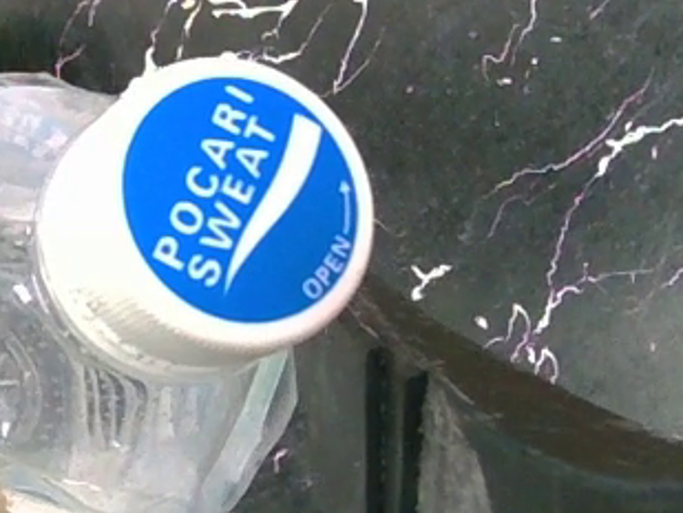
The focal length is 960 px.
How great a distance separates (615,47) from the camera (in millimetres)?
247

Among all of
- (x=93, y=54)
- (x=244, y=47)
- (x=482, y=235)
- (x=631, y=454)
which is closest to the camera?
(x=631, y=454)

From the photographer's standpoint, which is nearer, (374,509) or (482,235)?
(374,509)

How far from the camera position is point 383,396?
10.2 cm

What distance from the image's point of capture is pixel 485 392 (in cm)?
9.5

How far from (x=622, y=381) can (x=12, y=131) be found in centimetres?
17.9

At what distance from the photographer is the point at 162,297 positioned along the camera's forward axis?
8.7cm

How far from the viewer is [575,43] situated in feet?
0.829

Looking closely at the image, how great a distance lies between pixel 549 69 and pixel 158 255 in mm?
190

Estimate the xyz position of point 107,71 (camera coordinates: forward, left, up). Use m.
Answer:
(0.363, 0.091, 0.072)

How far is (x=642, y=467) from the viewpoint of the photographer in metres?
0.073

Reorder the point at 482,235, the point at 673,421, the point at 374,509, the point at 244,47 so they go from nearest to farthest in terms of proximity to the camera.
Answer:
the point at 374,509
the point at 673,421
the point at 482,235
the point at 244,47

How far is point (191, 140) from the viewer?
0.090 m

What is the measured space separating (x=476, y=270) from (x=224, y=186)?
19.3 centimetres

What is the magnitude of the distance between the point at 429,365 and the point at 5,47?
0.357 metres

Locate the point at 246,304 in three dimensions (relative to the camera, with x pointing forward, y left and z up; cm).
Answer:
(9.0, 0.9, -0.4)

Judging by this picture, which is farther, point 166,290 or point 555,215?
point 555,215

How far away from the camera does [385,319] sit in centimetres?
11.5

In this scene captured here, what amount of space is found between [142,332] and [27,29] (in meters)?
0.336

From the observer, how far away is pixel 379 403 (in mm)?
103

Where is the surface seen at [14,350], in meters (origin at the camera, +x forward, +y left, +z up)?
(0.123, 0.043, -0.013)

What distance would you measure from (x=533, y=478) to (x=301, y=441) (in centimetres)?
26.3

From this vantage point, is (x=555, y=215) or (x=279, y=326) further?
(x=555, y=215)
